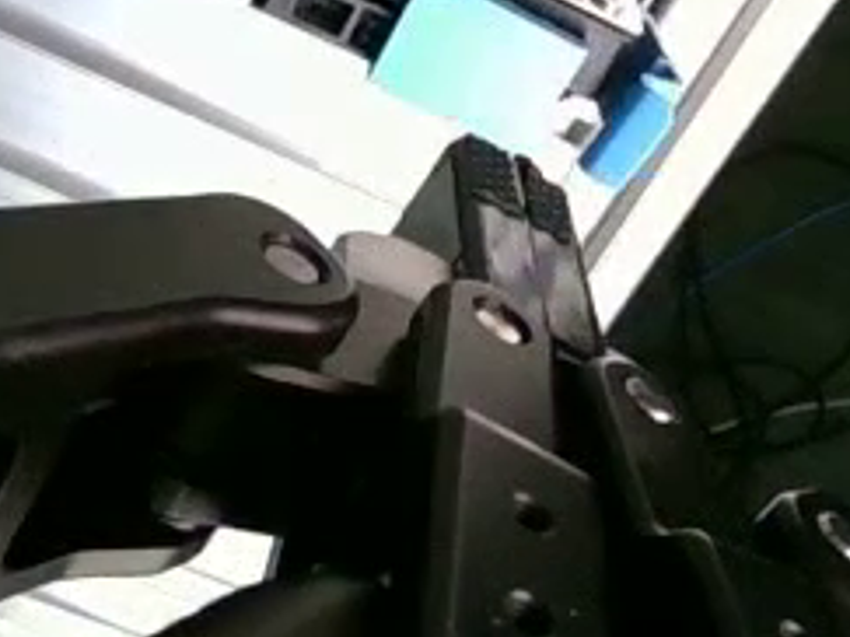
Measured end to end, the blue block @ x=466, y=57 is approximately 1 in.
The camera is separated from the blue block @ x=466, y=57 by 8 in.
